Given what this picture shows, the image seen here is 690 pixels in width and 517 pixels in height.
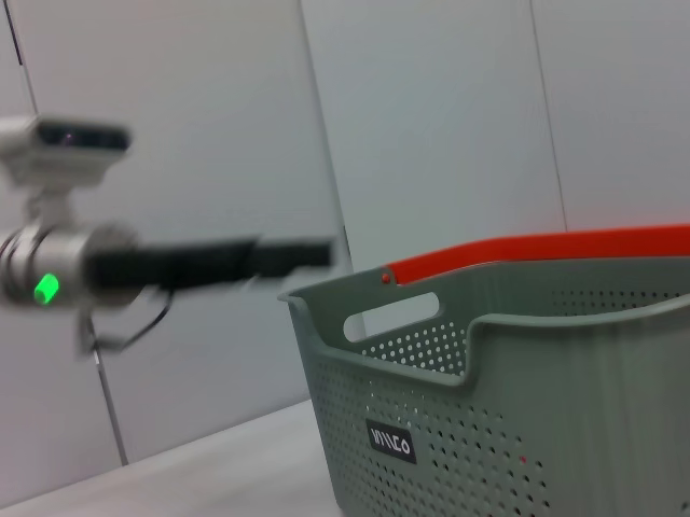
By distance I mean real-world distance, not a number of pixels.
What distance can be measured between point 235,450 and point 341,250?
322 millimetres

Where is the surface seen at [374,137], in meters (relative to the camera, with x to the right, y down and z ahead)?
(0.030, -0.160, 0.843)

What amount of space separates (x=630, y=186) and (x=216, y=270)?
344mm

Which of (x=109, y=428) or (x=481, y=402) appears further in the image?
(x=109, y=428)

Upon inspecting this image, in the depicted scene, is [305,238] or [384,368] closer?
[384,368]

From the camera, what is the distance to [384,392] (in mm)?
424

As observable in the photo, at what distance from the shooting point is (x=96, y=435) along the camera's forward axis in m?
0.800

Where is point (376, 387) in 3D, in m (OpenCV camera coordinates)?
(0.017, 0.083, 0.431)

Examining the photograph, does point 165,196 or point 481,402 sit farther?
point 165,196

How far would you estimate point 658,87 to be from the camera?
50.3cm

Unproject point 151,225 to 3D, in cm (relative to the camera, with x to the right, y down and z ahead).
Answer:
(-25.4, -4.5, 83.2)

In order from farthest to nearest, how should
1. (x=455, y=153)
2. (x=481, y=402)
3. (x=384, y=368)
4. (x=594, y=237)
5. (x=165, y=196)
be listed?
(x=165, y=196)
(x=455, y=153)
(x=594, y=237)
(x=384, y=368)
(x=481, y=402)

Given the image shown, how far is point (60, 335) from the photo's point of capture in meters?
0.786

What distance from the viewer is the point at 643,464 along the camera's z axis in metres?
0.290

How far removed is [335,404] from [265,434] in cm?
33.7

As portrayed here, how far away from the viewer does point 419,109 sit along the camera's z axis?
755mm

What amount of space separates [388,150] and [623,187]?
33.7 cm

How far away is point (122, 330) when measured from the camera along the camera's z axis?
2.674 feet

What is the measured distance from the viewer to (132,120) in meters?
0.823

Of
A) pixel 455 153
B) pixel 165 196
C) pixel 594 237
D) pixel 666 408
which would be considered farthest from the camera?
pixel 165 196

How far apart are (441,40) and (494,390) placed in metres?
0.476

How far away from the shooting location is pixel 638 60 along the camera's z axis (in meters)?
0.512

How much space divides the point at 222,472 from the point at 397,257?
1.119 feet
